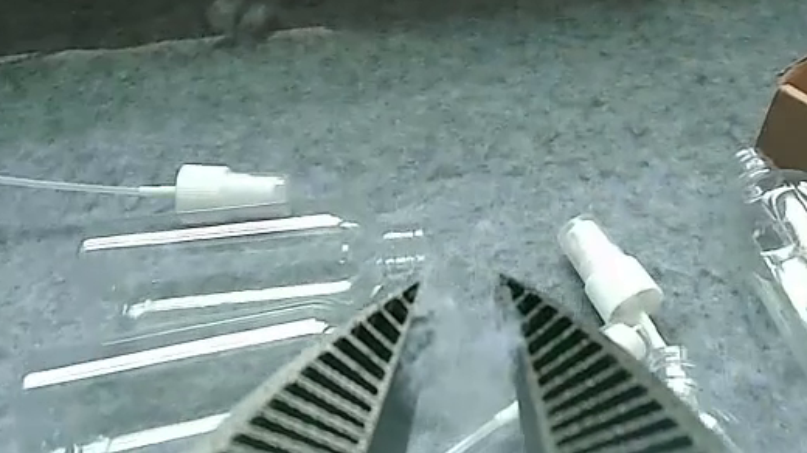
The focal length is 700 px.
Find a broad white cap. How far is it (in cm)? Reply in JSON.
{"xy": [621, 287], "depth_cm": 24.2}
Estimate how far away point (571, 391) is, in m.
0.097
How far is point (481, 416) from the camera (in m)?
0.230
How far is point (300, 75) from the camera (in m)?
0.353
